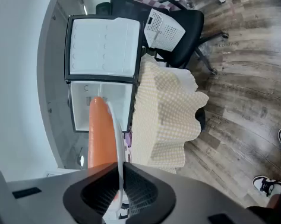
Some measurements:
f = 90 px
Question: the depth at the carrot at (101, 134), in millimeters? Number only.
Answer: 105

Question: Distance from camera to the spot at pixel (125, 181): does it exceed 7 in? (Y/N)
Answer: N

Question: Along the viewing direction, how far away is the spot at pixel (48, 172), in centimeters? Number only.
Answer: 103.0

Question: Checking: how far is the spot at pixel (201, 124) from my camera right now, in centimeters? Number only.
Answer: 77.6

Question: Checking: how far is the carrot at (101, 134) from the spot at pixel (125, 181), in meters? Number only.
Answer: 0.067

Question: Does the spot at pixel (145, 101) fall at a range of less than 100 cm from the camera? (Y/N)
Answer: Y

